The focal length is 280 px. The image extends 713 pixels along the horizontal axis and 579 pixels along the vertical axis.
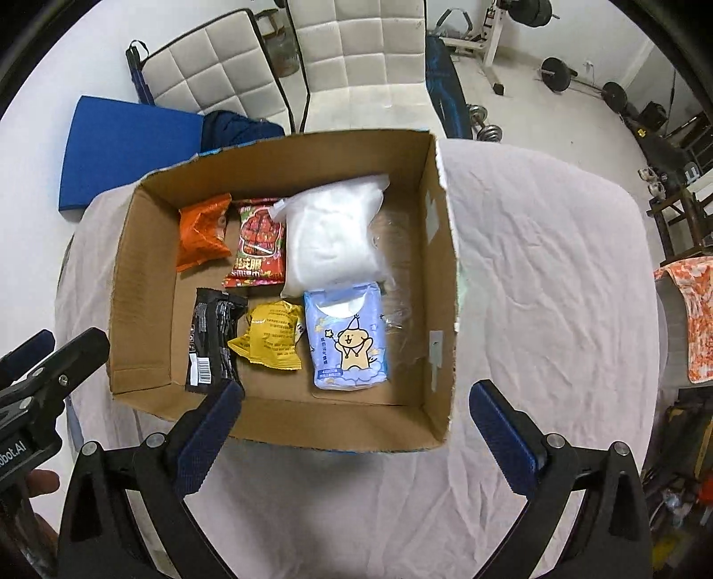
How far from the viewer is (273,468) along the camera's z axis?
0.27 m

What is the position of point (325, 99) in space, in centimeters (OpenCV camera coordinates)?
(-8.7, -65.1, 70.6)

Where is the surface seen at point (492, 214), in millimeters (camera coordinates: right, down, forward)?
(164, -104, 284)

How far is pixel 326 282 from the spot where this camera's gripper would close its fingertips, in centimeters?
13.3

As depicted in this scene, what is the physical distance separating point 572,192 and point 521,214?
0.12 metres

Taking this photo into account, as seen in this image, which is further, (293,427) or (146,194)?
(146,194)

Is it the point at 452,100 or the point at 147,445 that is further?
the point at 452,100

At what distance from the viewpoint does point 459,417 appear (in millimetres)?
259

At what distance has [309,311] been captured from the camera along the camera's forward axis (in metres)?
0.25

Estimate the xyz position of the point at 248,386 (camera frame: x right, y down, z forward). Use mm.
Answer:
(-118, 95, 287)

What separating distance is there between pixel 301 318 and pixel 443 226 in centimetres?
16.4

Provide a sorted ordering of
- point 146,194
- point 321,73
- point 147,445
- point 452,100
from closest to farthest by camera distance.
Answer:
point 147,445
point 146,194
point 321,73
point 452,100

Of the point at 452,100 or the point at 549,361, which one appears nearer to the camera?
the point at 549,361

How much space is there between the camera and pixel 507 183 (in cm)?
28.5

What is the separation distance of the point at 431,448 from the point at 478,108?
1.46 metres

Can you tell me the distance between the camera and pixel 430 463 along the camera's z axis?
0.25 meters

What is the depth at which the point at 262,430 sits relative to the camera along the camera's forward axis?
0.19 meters

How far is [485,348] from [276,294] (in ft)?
0.79

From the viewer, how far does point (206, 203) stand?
0.28 metres

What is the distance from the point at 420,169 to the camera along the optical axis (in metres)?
0.25

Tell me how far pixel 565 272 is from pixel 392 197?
9.39 inches

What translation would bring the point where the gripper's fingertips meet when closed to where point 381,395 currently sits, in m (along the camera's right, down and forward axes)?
(0.028, 0.058, 0.140)

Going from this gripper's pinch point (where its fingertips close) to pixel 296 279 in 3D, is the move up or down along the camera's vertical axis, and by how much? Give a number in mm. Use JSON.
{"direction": "up", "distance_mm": 58}

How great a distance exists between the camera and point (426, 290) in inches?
10.55

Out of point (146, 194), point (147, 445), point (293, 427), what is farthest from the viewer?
point (146, 194)

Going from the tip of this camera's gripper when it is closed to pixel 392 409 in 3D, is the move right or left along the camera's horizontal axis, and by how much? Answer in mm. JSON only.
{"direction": "right", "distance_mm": 38}

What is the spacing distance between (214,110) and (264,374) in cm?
84.7
